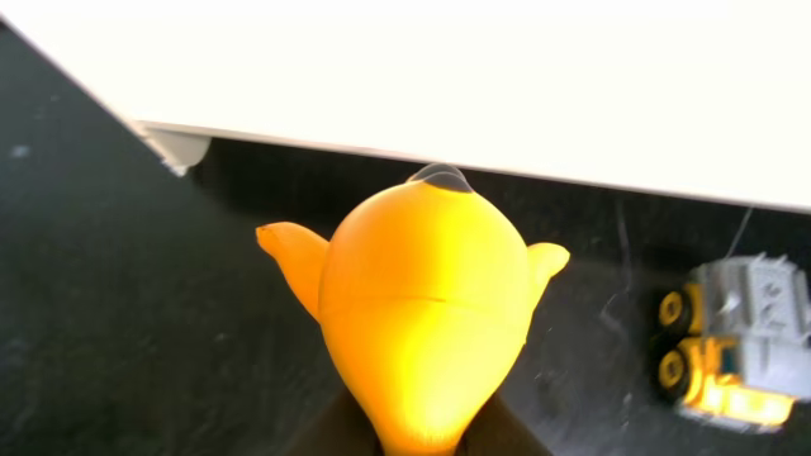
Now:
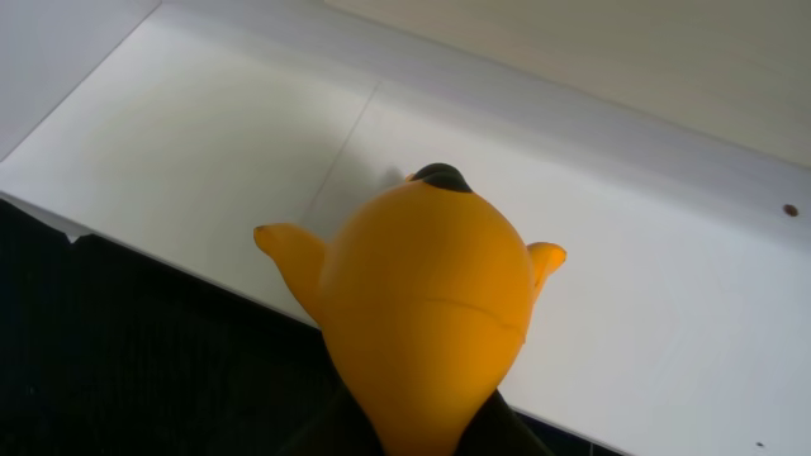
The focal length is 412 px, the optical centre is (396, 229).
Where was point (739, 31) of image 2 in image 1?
out of view
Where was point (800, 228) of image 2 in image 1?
out of view
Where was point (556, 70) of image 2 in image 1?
out of view
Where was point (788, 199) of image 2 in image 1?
out of view
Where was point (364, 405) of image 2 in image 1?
on the gripper
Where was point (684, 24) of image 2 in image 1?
out of view
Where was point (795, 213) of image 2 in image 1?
out of view
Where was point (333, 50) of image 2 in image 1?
out of view
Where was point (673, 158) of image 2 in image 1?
out of view
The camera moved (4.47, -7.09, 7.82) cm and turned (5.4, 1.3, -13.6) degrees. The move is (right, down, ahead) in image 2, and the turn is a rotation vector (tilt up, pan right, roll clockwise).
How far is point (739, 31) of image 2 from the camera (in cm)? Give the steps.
In image 1: out of view, so can't triangulate
Depth by eye ≈ 19.7 cm
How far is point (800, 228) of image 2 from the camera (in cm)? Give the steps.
In image 1: out of view, so can't triangulate
Depth by eye ≈ 22.1 cm
